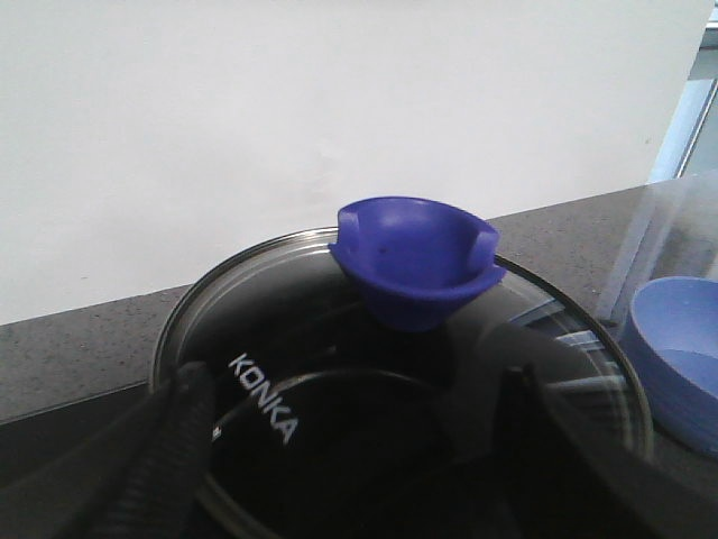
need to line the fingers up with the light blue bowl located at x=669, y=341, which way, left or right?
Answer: right
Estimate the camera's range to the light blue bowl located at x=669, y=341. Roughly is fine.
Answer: 412mm
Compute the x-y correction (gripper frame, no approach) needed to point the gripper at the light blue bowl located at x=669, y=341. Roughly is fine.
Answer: 233mm right, 138mm down
